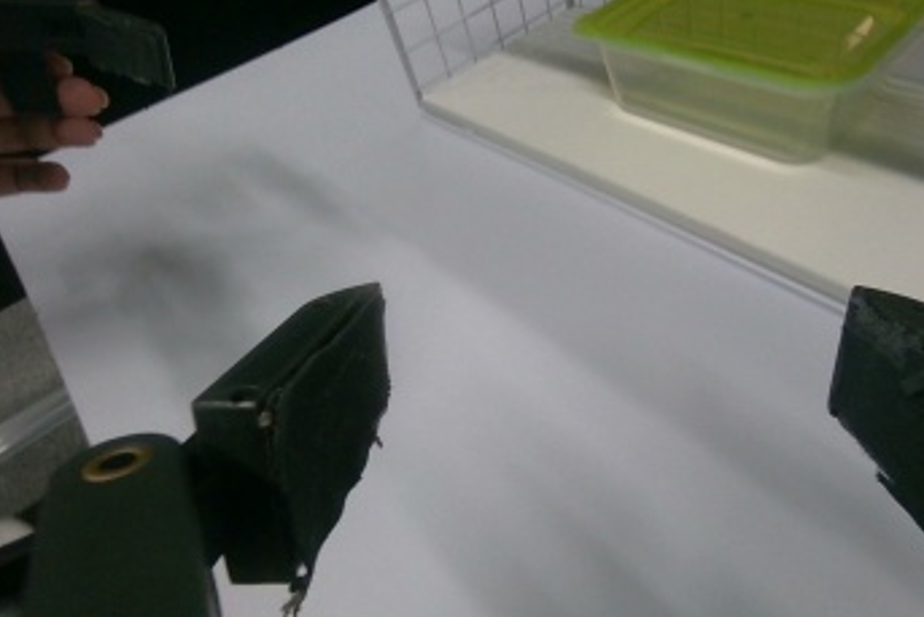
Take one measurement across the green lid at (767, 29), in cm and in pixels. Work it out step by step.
Actual size ≈ 15.7 cm
Edges: (577, 29), (911, 29)
Apparent size = 911 - 577 = 334 px
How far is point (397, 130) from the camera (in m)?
0.399
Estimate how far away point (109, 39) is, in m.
0.242
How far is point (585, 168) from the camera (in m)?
0.311
